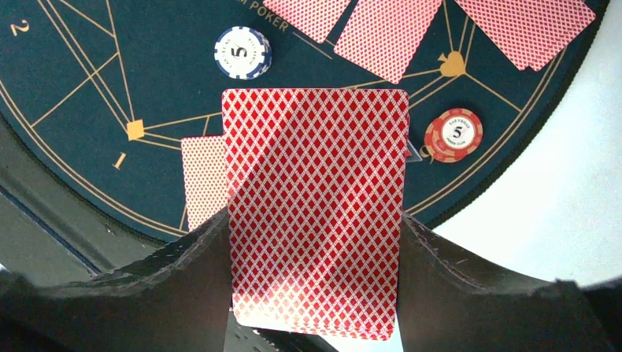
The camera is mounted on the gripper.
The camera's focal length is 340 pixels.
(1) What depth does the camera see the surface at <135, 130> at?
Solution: I'd say 31.1 cm.
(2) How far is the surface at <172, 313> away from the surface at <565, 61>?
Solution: Roughly 34.2 cm.
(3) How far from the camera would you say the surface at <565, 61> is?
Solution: Maybe 27.9 cm.
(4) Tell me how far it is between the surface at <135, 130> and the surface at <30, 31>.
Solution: They're about 13.2 cm apart.
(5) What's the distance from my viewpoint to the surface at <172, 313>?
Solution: About 7.7 cm.
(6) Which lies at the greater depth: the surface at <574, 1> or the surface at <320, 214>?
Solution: The surface at <574, 1>, I'd say.
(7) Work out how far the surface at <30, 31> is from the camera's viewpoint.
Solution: The depth is 30.9 cm.
